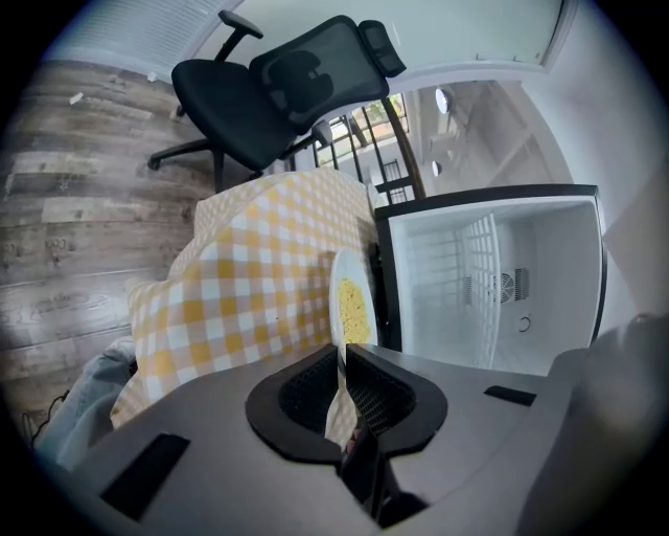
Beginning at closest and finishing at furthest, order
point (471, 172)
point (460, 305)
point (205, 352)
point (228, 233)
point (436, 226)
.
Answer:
point (205, 352) < point (228, 233) < point (436, 226) < point (460, 305) < point (471, 172)

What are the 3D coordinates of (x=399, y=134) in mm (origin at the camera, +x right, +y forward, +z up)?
(442, 886, 935)

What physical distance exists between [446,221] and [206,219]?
43.3 cm

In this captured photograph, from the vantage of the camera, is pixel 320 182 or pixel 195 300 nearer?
pixel 195 300

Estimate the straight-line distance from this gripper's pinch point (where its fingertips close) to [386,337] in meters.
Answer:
0.193

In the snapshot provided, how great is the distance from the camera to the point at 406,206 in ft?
0.748

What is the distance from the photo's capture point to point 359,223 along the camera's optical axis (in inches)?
11.53

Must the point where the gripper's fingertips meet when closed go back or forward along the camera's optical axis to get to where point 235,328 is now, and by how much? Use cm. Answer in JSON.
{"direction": "back", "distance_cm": 3.1}

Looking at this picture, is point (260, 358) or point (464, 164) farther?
point (464, 164)

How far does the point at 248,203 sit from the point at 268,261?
0.146 ft

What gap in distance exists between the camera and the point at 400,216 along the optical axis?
0.234 metres

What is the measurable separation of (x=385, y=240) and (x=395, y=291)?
0.284 ft

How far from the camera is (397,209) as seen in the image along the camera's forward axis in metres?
0.234

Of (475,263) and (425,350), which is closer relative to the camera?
(475,263)

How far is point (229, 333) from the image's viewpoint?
7.5 cm

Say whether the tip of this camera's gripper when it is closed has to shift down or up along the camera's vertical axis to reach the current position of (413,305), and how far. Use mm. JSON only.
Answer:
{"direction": "down", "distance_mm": 59}

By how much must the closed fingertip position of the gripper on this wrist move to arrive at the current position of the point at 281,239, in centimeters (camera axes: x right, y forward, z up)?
(-5.2, 1.1, 7.5)

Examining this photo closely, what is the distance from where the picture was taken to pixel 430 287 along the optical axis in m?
0.401

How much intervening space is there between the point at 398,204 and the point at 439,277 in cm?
27.2

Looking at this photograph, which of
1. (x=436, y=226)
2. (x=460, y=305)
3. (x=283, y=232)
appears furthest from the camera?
(x=460, y=305)

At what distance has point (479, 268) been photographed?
28.1cm

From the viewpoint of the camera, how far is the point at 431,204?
0.689 ft

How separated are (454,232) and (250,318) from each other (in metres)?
0.466

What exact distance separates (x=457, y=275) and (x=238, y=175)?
1.081 metres

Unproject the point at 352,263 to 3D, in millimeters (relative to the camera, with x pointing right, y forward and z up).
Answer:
(17, 171, 3)

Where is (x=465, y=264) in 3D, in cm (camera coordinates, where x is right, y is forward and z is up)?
(34.1, 35.3, 0.5)

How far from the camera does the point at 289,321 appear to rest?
0.377ft
